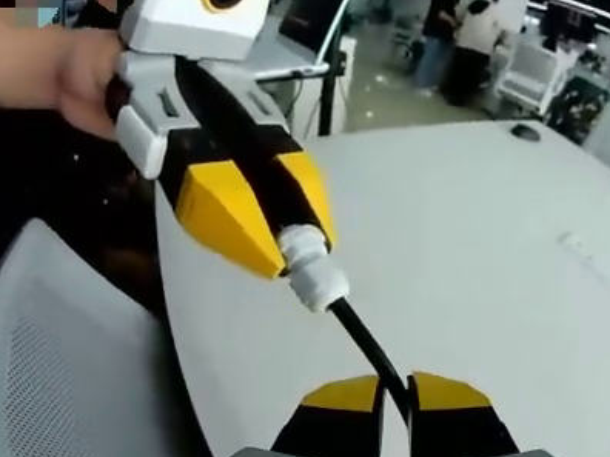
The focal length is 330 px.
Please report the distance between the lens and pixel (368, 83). 350.3 centimeters
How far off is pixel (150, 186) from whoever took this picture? 79.7 centimeters
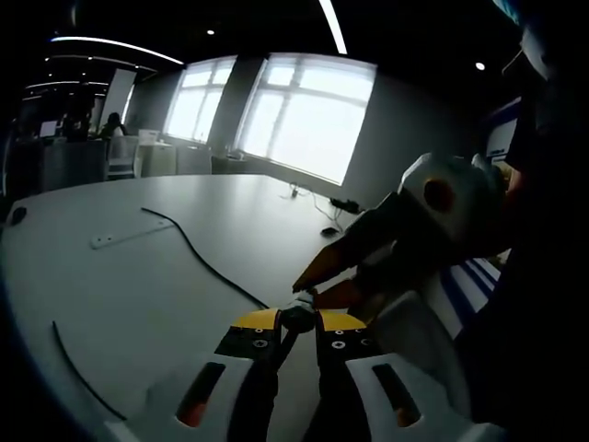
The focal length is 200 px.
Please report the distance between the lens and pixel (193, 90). 311.9 centimeters
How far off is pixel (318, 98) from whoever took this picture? 225.8 centimeters
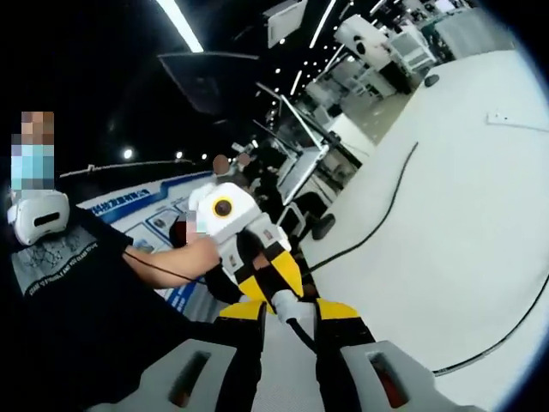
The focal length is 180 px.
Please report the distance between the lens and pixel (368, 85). 305.8 centimeters
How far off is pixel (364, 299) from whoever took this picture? 28.3 centimeters
